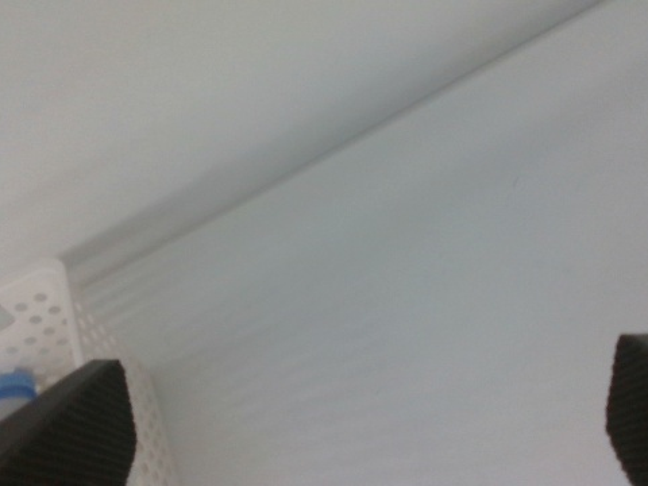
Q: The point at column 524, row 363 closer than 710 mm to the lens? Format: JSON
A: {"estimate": true}
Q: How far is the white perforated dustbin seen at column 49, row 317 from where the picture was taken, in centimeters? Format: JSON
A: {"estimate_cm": 46.9}
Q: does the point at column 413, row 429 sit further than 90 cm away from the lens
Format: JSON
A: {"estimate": false}
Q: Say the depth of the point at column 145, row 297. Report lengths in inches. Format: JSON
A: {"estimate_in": 23.7}
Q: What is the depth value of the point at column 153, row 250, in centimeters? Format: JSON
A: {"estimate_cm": 64.1}
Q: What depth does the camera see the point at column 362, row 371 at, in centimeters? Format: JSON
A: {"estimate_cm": 48.9}
